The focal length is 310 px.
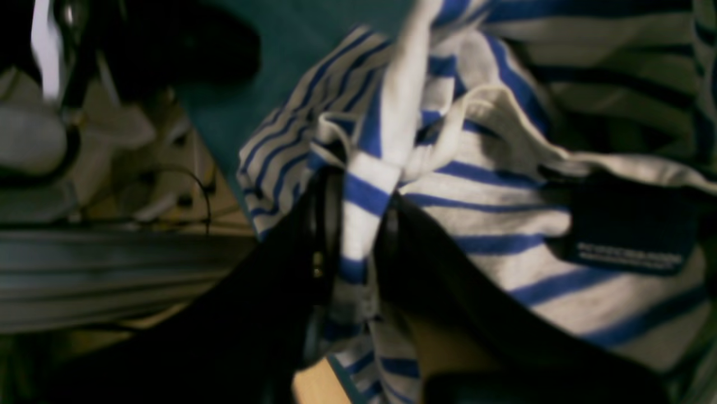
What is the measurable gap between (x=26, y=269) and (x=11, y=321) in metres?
0.039

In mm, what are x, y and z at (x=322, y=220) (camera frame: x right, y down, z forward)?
(-11, 5, 91)

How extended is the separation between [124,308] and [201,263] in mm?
72

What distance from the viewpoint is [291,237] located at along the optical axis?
7.7 cm

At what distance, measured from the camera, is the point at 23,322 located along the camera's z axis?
0.715ft

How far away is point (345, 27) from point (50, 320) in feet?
1.065

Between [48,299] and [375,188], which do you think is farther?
[48,299]

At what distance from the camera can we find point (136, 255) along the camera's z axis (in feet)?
0.893

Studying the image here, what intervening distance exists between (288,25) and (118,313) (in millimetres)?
300

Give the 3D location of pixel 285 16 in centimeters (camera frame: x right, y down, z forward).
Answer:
(-6.6, -17.0, 27.9)

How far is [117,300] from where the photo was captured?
264 mm

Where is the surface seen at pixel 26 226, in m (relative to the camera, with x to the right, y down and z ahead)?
(-0.254, 0.018, 0.230)

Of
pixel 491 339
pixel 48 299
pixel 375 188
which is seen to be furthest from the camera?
pixel 48 299

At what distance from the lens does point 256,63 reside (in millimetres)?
287

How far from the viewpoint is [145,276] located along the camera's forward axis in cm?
27.4

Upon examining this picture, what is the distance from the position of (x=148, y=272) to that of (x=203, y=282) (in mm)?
52

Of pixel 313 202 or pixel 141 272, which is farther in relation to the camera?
pixel 141 272

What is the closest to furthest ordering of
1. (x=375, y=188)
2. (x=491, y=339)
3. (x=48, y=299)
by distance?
1. (x=491, y=339)
2. (x=375, y=188)
3. (x=48, y=299)

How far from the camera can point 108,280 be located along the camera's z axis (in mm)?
251

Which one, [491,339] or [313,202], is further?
[313,202]

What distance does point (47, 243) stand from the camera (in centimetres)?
23.1

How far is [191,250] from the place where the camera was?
0.310 metres

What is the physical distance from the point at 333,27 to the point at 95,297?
0.295 m
